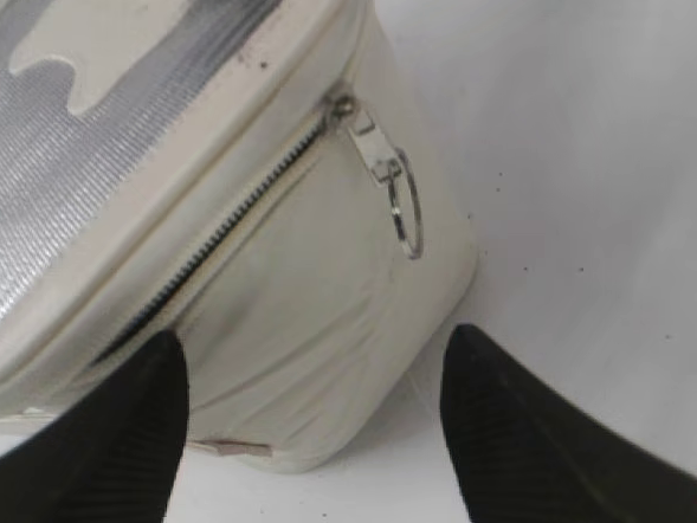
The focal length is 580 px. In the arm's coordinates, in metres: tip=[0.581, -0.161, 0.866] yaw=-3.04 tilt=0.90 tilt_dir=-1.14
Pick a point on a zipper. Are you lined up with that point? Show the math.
Zipper: at (224, 231)
Where the gripper would land if lowered straight down: (415, 428)
Gap right in the image ≈ -0.011 m
Gap up in the image ≈ 0.026 m
Image right, in the arm's axes = (cos(yaw), sin(yaw)) = (cos(-3.04), sin(-3.04)) = (-0.995, -0.101)
Image up, in the arm's axes = (-sin(yaw), cos(yaw)) = (0.101, -0.995)
Move = gap right × image right + gap up × image up = -0.011 × (-0.995, -0.101) + 0.026 × (0.101, -0.995) = (0.014, -0.025) m
New position = tip + move = (0.581, -0.161) + (0.014, -0.025) = (0.595, -0.186) m
Distance to move = √(0.014² + (-0.025)²) = 0.029 m
Lined up (within 0.02 m)? 0.029 ≥ 0.02, so no
